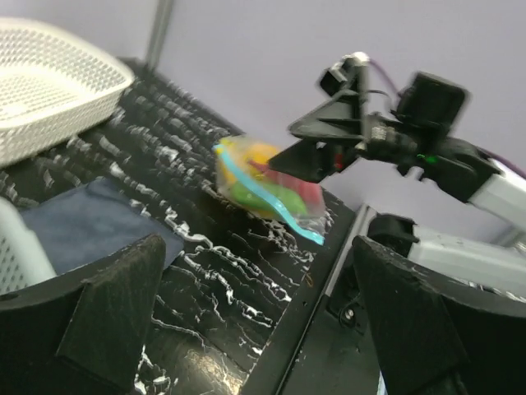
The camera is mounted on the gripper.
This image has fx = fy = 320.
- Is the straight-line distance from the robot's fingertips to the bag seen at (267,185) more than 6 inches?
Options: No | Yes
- Yes
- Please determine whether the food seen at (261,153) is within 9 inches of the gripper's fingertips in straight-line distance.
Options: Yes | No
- No
